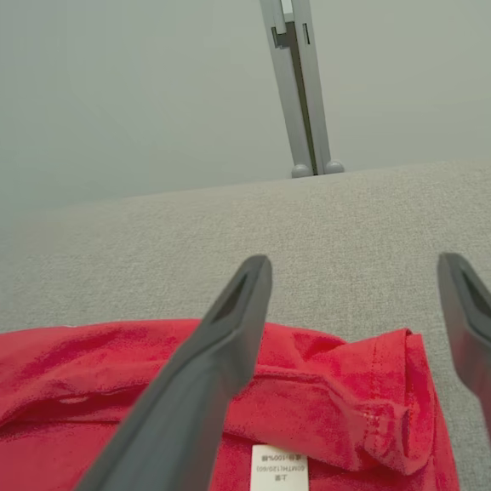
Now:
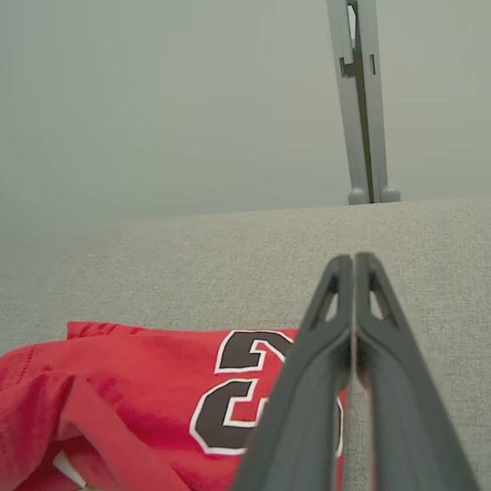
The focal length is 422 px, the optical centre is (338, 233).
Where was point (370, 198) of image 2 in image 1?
[313, 173]
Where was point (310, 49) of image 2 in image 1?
[240, 19]
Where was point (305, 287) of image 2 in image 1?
[231, 263]
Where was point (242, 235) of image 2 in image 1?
[169, 214]
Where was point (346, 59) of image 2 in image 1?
[279, 28]
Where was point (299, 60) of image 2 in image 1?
[229, 31]
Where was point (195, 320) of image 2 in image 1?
[111, 305]
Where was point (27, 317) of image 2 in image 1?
out of view
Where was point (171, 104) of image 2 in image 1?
[94, 82]
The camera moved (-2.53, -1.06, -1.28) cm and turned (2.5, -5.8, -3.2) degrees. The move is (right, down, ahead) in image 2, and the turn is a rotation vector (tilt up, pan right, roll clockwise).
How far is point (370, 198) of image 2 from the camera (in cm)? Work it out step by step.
Same point in image 1: (313, 173)
Lens distortion: small
With the camera's turn undone = (313, 173) rotated by (-2.5, 5.8, 3.2) degrees = (359, 192)
Disparity in x = 359 − 370 = -11 px
Pixels from centre = 359 − 338 = 21 px
Depth = (focal length × move right − pixels from centre × move ahead) ÷ disparity = (422 × (-2.53) − 21 × (-1.28)) ÷ (-11) = (-1067.66 − (-26.88)) ÷ (-11) = -1040.78 ÷ (-11) = 94.6 cm
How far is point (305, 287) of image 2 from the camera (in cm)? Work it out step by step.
Same point in image 1: (231, 263)
Lens distortion: small
With the camera's turn undone = (231, 263) rotated by (-2.5, 5.8, 3.2) degrees = (273, 276)
Disparity in x = 273 − 305 = -32 px
Pixels from centre = 273 − 338 = -65 px
Depth = (focal length × move right − pixels from centre × move ahead) ÷ disparity = (422 × (-2.53) − (-65) × (-1.28)) ÷ (-32) = (-1067.66 − 83.2) ÷ (-32) = -1150.86 ÷ (-32) = 36.0 cm
